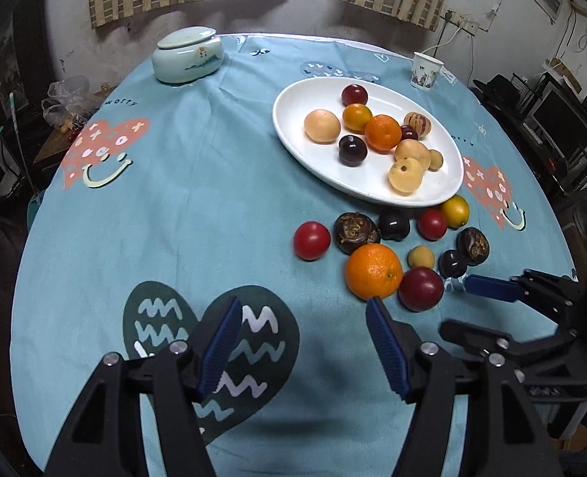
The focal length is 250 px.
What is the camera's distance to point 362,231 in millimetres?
205

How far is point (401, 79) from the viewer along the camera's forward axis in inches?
16.90

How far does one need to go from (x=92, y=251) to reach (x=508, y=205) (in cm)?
56.1

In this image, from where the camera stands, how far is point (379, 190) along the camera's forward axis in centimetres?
24.6

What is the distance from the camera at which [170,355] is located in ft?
0.23

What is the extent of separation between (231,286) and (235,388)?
80mm

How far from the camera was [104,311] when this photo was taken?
15.9 cm

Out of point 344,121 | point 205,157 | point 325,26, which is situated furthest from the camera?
point 325,26

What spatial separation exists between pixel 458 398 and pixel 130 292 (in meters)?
0.31

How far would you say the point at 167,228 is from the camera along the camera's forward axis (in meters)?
0.20

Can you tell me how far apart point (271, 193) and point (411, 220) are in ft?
0.49

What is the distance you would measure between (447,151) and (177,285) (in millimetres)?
361

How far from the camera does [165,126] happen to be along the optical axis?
267 millimetres

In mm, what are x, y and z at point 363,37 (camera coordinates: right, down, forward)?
(310, -921, 811)

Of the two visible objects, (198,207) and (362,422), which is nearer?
(362,422)

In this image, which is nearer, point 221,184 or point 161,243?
point 161,243

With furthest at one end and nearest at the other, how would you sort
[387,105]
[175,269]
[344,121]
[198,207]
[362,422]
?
[387,105] → [344,121] → [198,207] → [175,269] → [362,422]

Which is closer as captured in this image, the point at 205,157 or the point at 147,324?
the point at 147,324

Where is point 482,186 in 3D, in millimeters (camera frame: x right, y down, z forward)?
(289, -80, 287)

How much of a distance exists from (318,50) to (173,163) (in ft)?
1.47

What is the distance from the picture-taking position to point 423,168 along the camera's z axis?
25.0 centimetres

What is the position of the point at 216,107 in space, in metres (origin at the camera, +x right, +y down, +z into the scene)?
(-0.108, -0.180, 0.292)

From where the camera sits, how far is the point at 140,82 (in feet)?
1.05
